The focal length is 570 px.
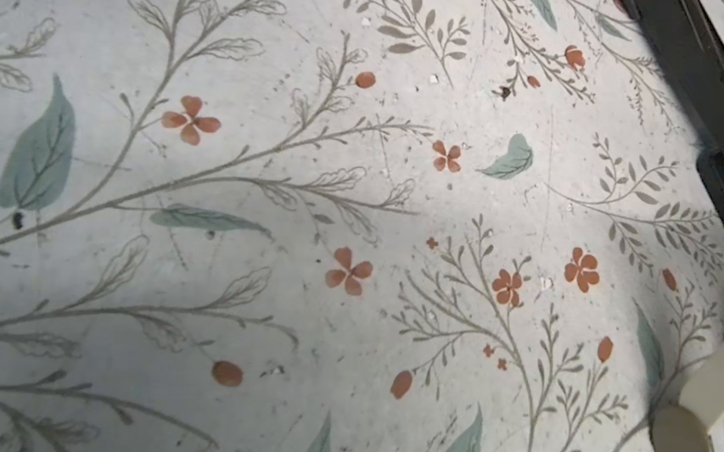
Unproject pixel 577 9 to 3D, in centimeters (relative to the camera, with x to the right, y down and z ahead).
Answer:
(10.3, -9.7, 25.2)

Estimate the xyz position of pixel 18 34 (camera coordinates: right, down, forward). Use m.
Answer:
(-0.089, -0.049, 0.176)

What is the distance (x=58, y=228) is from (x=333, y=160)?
0.074 meters

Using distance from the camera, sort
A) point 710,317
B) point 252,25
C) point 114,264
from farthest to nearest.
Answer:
1. point 710,317
2. point 252,25
3. point 114,264

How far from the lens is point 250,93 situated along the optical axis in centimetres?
19.1

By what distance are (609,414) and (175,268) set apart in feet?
0.502

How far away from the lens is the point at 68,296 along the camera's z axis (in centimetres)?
16.4

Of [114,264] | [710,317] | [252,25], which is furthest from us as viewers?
[710,317]

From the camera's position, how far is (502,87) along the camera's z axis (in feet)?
0.739

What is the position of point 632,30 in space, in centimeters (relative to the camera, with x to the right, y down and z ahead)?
(13.7, -9.3, 26.2)

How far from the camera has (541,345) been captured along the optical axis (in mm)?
200

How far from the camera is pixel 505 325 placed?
19.8 cm

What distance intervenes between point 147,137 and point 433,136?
9.0 cm

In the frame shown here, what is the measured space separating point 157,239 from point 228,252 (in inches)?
0.71

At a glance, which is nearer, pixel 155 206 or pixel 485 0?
pixel 155 206

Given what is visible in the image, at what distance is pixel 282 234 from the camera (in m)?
0.183

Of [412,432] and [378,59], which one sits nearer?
[412,432]

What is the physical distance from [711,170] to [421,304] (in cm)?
16.4

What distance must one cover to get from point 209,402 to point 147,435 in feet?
0.048

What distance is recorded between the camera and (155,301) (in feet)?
0.555

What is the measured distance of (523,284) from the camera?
204 millimetres

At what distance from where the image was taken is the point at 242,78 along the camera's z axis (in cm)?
19.2

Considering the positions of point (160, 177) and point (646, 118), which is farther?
point (646, 118)
